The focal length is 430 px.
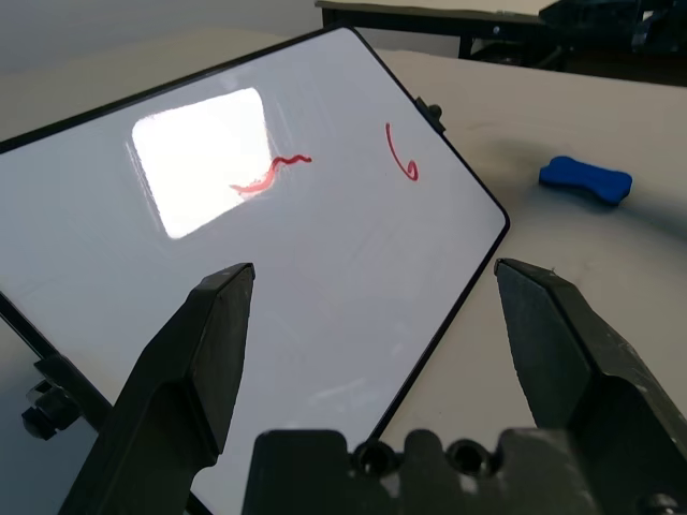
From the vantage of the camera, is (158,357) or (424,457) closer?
(424,457)

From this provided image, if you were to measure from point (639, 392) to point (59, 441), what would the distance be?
0.24 metres

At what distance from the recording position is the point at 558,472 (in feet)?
0.18

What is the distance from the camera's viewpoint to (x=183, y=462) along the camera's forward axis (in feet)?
0.26

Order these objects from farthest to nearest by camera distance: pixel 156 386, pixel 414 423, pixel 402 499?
pixel 414 423 → pixel 156 386 → pixel 402 499

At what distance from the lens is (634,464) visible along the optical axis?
0.07 metres

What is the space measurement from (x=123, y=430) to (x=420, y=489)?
46 mm

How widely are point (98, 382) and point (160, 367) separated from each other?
10.2 centimetres

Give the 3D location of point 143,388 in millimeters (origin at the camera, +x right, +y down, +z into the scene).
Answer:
(-35, 23, 74)

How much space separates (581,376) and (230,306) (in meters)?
0.08

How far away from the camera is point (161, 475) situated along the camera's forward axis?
73 millimetres

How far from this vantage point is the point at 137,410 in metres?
0.07

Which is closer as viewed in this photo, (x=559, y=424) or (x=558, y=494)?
(x=558, y=494)

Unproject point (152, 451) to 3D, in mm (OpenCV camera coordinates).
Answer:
(-32, 32, 71)

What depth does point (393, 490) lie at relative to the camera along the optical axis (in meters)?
0.05

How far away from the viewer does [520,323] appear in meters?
0.10

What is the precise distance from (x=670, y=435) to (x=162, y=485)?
0.08 meters

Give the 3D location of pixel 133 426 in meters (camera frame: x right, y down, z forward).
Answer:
(-0.034, 0.027, 0.067)

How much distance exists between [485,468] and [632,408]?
3.0cm

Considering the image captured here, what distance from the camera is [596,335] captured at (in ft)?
0.26

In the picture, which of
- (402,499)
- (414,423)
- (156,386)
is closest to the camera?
(402,499)

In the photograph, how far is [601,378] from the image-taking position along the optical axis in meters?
0.07

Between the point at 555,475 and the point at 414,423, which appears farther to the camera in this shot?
the point at 414,423
